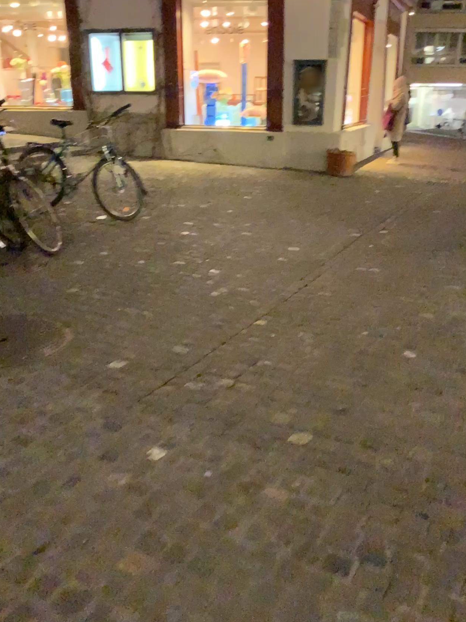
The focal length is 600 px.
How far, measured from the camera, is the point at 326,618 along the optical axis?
1.56 metres

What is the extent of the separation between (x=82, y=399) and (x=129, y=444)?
1.55 feet

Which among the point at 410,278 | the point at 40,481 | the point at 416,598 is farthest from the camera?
the point at 410,278

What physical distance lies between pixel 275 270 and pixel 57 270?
173cm

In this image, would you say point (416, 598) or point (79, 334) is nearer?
point (416, 598)

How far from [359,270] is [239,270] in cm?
96

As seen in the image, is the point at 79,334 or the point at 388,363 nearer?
the point at 388,363

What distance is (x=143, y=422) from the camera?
8.39 feet

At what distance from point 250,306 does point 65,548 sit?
2.40m

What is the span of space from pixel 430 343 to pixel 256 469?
1.59 meters

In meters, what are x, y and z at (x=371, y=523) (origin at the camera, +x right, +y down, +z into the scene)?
(0.45, 0.68, 1.92)

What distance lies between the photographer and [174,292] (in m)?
4.26

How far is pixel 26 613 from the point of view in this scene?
1578 millimetres

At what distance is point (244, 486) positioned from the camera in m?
2.12

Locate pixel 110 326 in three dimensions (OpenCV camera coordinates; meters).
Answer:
(-0.75, 0.09, 3.64)

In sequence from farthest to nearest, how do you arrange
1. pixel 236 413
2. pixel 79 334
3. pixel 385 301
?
pixel 385 301 → pixel 79 334 → pixel 236 413

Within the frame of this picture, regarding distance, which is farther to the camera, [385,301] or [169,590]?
[385,301]

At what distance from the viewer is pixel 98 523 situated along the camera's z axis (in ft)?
6.34

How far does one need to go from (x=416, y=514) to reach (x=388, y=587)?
0.38 metres

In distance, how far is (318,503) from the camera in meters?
2.03

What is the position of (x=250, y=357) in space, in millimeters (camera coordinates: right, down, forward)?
(95, 250, 3216)

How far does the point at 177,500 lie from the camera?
80.6 inches

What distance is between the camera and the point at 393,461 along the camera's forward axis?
226 centimetres
